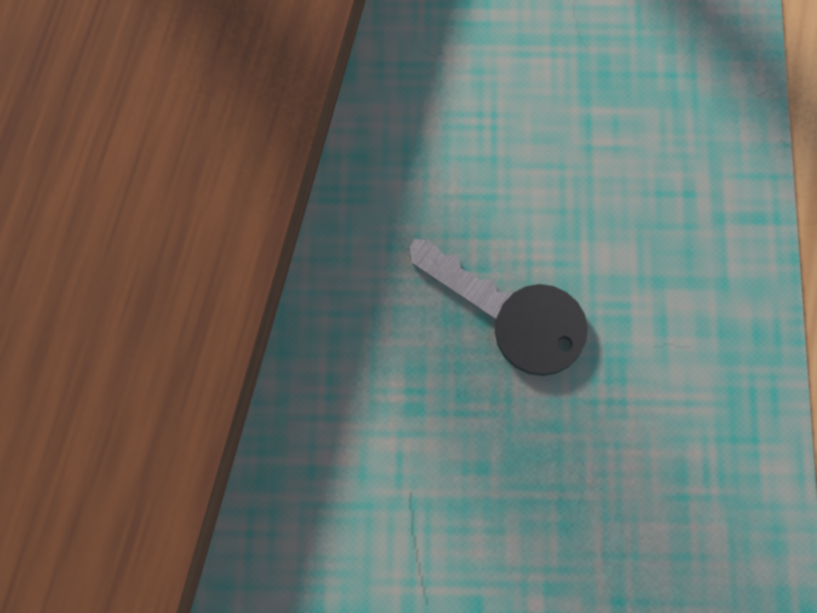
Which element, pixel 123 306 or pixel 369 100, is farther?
pixel 369 100

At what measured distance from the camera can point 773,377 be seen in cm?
30.8

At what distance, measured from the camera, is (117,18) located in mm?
315

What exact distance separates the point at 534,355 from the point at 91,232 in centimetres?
11.3

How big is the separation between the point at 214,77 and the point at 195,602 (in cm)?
13.0

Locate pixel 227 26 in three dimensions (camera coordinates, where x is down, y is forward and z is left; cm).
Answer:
(-7.2, 31.5, 4.6)

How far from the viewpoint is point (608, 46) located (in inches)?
13.11

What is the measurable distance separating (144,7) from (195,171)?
0.05 m

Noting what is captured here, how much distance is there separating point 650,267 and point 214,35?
12.7 cm

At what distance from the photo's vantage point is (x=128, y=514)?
281 mm

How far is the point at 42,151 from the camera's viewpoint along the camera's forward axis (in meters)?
0.30

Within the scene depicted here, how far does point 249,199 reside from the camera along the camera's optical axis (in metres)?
0.30

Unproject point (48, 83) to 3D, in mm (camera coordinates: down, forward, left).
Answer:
(-57, 310, 91)

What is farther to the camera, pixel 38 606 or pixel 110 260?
pixel 110 260

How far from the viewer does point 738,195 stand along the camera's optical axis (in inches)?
12.65

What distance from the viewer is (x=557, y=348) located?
30.7 cm
